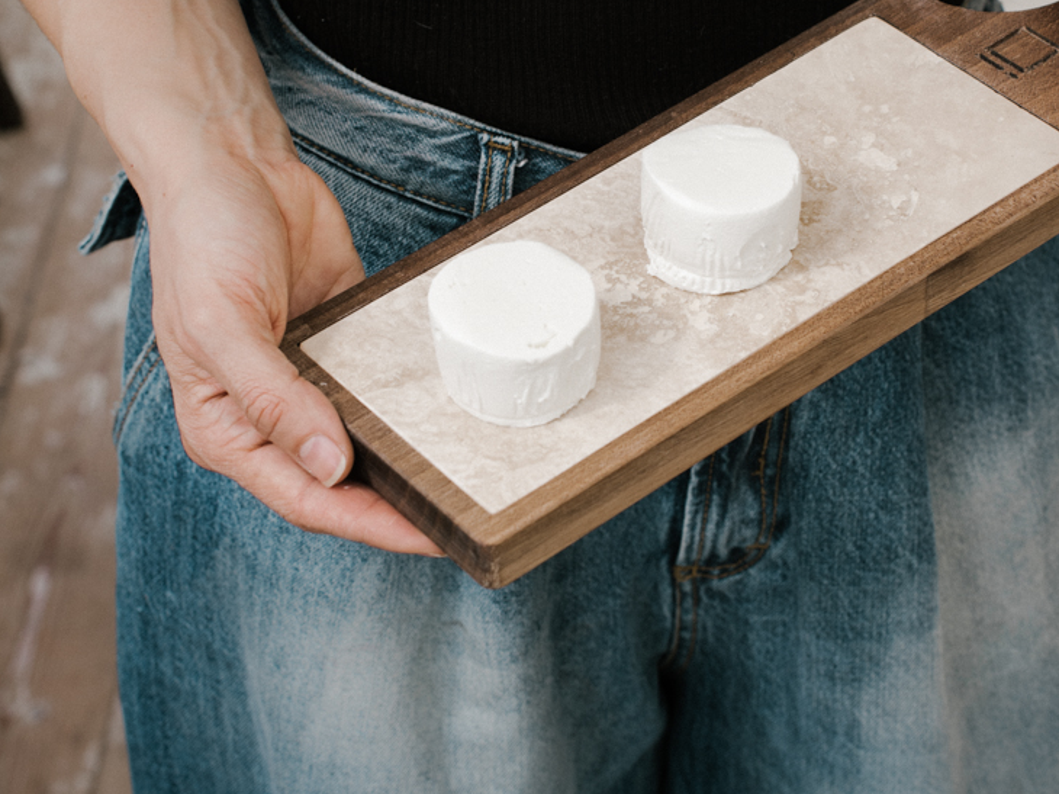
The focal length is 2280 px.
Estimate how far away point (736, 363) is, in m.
0.828
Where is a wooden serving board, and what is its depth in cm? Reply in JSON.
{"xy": [699, 363], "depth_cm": 83.2}
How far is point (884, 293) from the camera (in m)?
0.842
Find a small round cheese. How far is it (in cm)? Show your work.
Location: (515, 331)
Edges: (489, 244), (541, 424)
Size in the image = sqrt((541 - 489)^2 + (424 - 244)^2) = 187 px
True size: about 6.7 cm
Distance from the camera = focal length * true size / size in the image = 2280 * 6.7 / 187 = 81.7 cm
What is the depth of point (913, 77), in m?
0.915
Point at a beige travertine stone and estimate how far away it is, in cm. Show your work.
Location: (676, 341)
Edges: (396, 430), (1008, 102)
Size in the image = sqrt((1008 - 396)^2 + (430 - 102)^2) = 694 px
True size: about 26.5 cm
Distance from the camera = focal length * true size / size in the image = 2280 * 26.5 / 694 = 87.1 cm
